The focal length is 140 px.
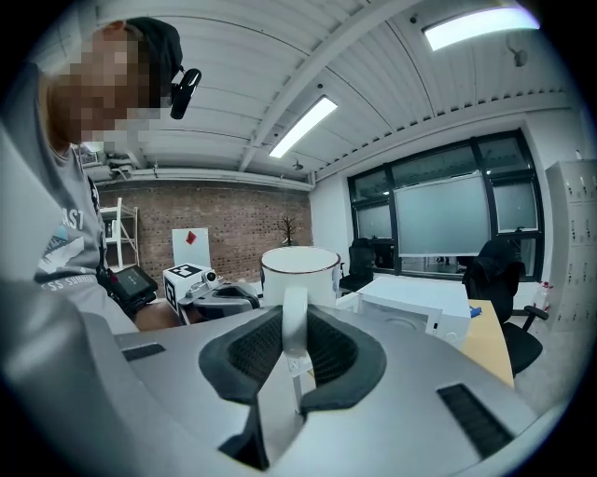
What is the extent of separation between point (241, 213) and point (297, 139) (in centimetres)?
190.1

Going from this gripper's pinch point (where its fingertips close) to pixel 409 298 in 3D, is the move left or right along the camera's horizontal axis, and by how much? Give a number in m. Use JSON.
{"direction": "right", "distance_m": 0.448}

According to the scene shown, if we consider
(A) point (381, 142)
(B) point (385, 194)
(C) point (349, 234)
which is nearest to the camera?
(A) point (381, 142)

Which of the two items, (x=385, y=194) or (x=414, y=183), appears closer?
(x=414, y=183)

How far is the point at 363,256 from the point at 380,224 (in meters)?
0.846

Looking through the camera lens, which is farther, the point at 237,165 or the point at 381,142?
the point at 237,165

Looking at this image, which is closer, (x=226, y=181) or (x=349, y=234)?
(x=226, y=181)

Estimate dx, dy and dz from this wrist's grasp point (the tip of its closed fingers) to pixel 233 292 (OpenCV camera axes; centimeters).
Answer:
(-10.4, 4.6, 12.4)

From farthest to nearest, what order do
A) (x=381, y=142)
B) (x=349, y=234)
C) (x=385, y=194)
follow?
(x=349, y=234), (x=385, y=194), (x=381, y=142)

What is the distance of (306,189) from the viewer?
3605 mm

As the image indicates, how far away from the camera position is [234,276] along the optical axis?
9.011 feet

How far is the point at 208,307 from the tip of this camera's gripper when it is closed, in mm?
153

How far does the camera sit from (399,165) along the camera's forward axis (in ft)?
7.430

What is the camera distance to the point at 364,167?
2.644m

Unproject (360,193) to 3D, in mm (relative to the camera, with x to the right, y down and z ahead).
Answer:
(1525, -1034, 3082)

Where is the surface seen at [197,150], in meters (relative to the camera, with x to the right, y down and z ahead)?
(-1.725, -1.517, 1.939)

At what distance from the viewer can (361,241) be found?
2.609 m

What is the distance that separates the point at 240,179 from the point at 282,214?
129.4 centimetres

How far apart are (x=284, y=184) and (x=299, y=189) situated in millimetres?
545

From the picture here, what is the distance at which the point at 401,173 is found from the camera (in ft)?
7.431

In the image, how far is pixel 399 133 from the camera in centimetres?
175.1

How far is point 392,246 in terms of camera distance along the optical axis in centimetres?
249.0

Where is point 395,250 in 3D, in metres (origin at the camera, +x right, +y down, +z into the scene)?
(1.942, 0.257, 2.399)

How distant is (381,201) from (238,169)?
3.165 metres

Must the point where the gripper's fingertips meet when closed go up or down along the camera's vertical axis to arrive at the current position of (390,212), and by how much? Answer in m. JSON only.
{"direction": "up", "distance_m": 0.525}

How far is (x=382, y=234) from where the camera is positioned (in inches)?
105.47

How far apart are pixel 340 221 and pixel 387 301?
2.874 meters
